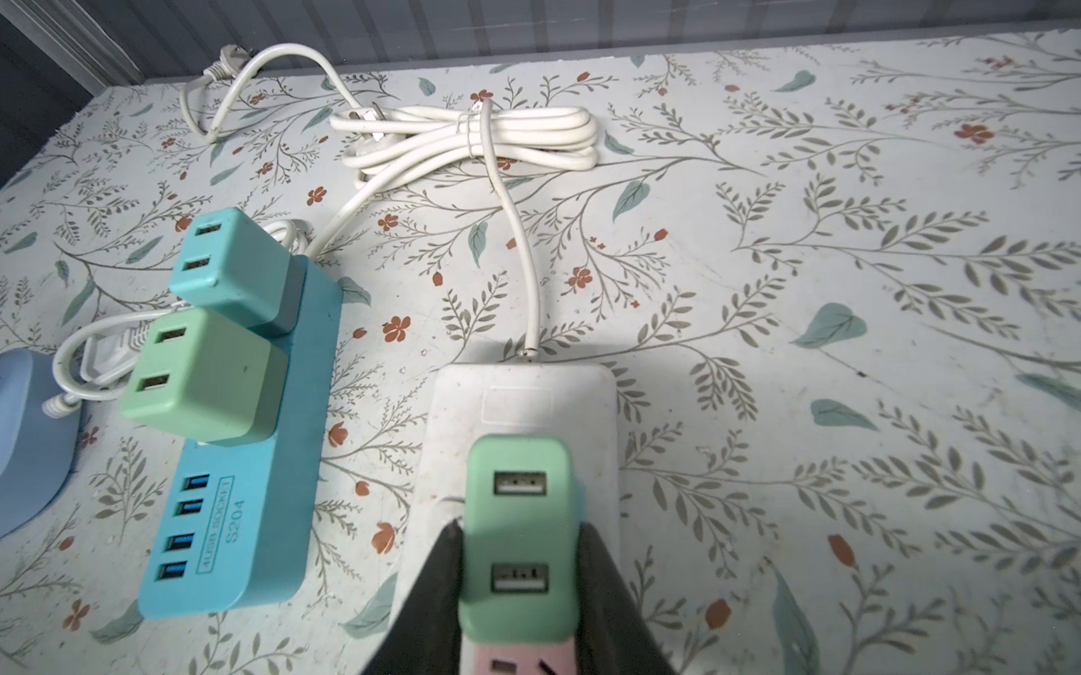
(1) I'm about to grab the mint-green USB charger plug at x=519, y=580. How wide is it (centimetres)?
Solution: Roughly 2.5 cm.
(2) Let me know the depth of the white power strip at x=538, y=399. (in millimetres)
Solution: I'd say 152 mm.
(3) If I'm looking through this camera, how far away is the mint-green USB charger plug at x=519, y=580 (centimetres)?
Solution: It's 8.1 cm away.
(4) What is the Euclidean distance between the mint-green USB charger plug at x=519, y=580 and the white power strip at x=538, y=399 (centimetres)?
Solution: I get 7.5 cm.
